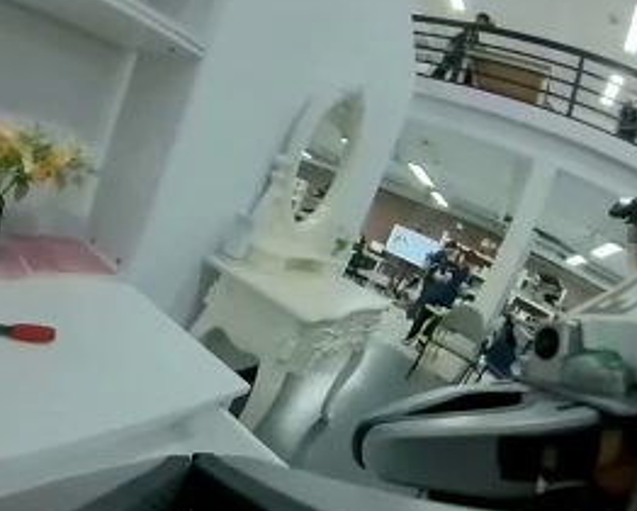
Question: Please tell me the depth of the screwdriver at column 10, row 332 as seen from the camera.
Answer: The screwdriver at column 10, row 332 sits about 36.9 cm away.

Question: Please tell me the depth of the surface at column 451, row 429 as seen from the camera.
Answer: The surface at column 451, row 429 sits about 14.1 cm away.

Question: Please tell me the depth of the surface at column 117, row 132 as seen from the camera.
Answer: The surface at column 117, row 132 sits about 78.3 cm away.

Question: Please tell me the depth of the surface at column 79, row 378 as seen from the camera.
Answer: The surface at column 79, row 378 sits about 37.9 cm away.

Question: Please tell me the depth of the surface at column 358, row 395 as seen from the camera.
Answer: The surface at column 358, row 395 sits about 272.1 cm away.

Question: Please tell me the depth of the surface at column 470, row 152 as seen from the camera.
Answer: The surface at column 470, row 152 sits about 471.8 cm away.

